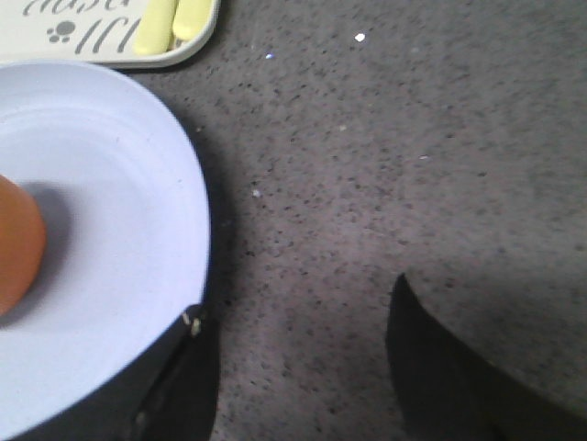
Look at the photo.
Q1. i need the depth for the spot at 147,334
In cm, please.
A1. 19.5 centimeters.

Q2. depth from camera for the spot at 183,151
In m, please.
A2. 0.204 meters.

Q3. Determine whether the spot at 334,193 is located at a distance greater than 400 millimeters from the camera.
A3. No.

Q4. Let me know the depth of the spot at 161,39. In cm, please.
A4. 26.6 centimeters.

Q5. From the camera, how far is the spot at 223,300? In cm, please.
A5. 20.3 centimeters.

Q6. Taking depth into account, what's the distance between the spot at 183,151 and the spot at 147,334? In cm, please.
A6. 8.2 centimeters.

